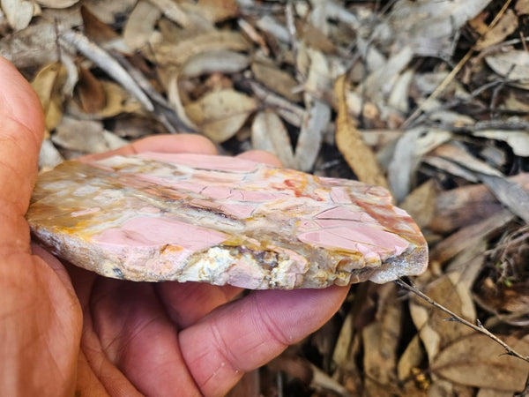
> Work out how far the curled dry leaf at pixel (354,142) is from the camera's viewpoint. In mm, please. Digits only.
463
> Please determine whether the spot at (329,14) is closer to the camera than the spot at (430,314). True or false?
false
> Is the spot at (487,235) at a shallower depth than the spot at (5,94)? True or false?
false
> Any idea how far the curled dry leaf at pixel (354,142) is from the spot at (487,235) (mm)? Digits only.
103
